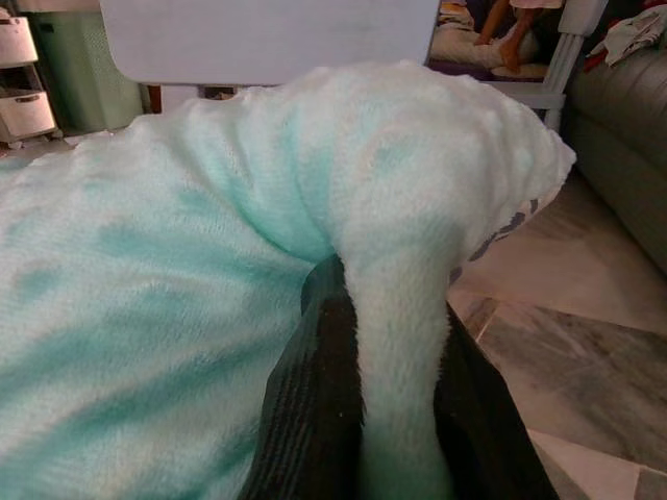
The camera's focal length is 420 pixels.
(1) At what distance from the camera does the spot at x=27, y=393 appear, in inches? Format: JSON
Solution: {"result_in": 3.0}
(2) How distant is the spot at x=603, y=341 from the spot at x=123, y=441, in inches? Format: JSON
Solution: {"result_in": 37.3}
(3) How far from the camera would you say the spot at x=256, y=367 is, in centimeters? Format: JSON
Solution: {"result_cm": 8.9}
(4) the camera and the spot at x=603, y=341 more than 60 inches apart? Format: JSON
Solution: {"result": false}
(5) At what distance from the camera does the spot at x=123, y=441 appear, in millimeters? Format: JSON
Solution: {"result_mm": 72}
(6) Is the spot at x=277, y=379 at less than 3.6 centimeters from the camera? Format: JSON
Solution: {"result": false}
